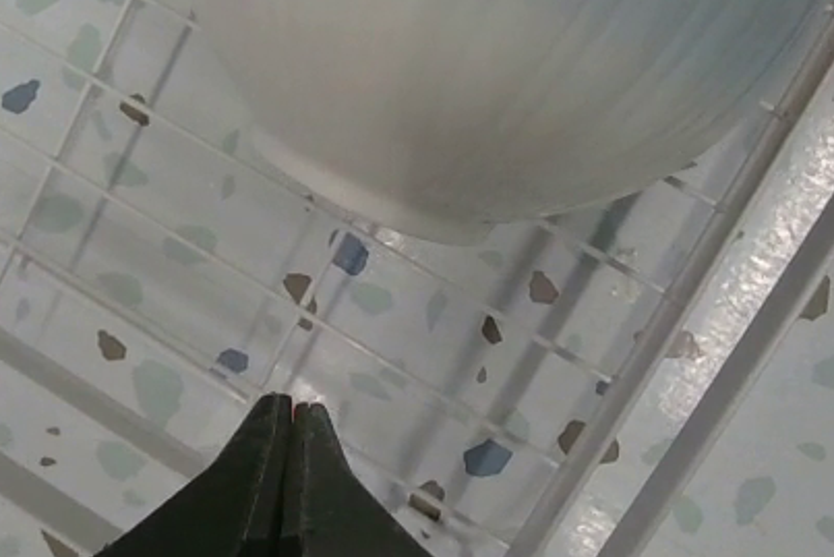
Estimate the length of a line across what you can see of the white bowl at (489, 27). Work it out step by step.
Actual span ≈ 9.3 cm
Edge pixels: (195, 10), (812, 10)
Span in the image = 812 - 195 = 617 px
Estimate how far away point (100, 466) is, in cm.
28.7
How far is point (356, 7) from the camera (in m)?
0.110
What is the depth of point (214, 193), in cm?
27.1
